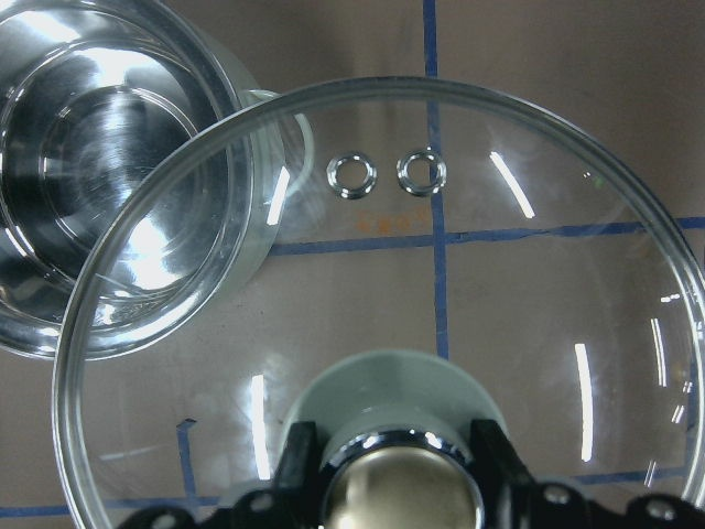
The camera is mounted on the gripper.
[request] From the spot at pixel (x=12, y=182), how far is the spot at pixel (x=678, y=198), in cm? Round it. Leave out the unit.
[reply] 54
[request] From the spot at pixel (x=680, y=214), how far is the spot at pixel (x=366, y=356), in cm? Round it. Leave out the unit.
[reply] 40
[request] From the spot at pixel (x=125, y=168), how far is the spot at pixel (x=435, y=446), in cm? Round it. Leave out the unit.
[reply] 36
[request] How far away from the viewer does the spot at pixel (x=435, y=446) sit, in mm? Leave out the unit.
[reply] 128
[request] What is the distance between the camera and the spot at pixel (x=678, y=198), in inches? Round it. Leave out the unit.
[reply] 17
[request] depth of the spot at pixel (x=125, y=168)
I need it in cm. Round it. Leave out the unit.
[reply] 40
